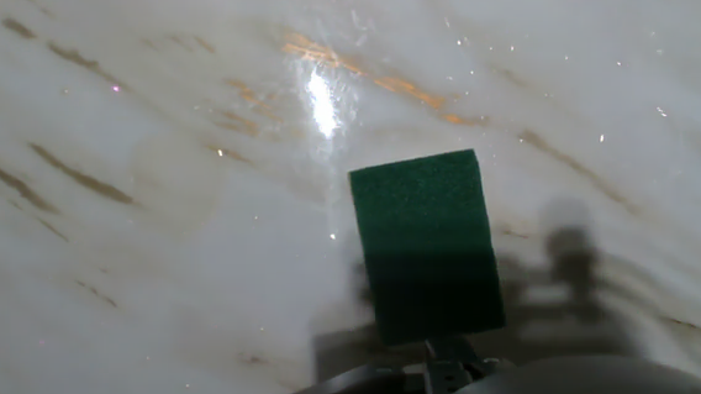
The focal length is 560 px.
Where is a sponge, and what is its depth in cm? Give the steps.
Location: (417, 195)
Edges: (365, 260), (490, 237)
Size in the image = √((490 - 365)² + (260 - 237)²) = 127 px
True size ≈ 6.9 cm
Distance from the camera = focal length · true size / size in the image = 560 · 6.9 / 127 = 30.4 cm
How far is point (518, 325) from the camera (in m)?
0.338
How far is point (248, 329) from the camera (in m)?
0.338
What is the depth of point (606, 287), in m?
0.336
